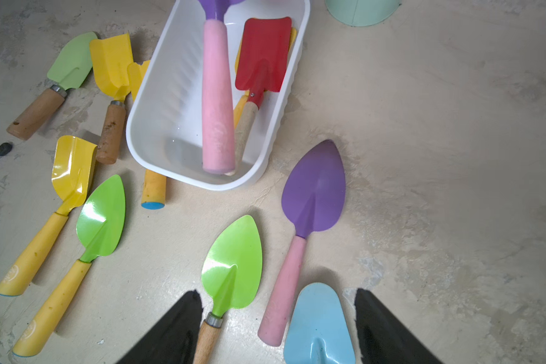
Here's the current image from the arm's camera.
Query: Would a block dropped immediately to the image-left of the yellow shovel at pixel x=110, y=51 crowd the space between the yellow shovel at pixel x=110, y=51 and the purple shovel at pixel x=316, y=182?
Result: No.
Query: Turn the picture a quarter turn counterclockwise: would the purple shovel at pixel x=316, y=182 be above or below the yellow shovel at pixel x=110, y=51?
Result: Above.
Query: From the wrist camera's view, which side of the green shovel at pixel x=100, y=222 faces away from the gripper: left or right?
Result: Left.
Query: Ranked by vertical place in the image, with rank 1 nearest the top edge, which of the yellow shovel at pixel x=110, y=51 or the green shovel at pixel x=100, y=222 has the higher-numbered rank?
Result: The green shovel.
